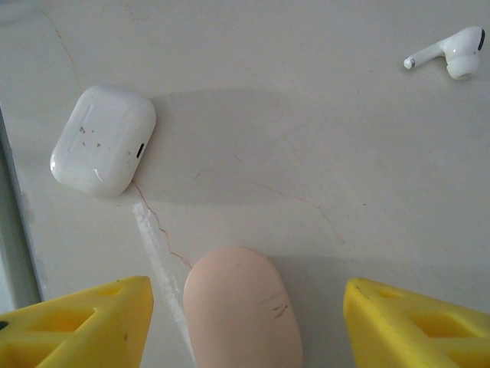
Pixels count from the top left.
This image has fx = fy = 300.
Which word, left or right, makes 'the white earbud @ x=462, y=47 is not to the ___ of the gripper' false from the camera's view?
(A) left
(B) right
B

Which side border of the image, right or left, has less space between it and the white earbud @ x=462, y=47?
(A) right
(B) left
A

